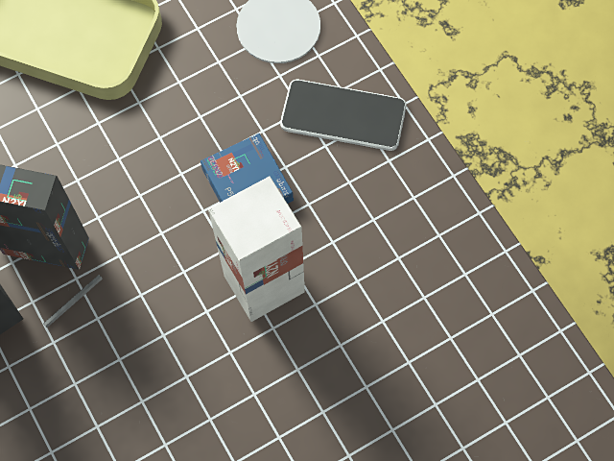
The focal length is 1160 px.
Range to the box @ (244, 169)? roughly 136 cm
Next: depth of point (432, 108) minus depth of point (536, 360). roughly 110 cm
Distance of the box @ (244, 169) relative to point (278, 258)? roughly 20 cm
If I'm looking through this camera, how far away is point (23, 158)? roughly 139 cm
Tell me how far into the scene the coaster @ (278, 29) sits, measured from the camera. roughly 145 cm
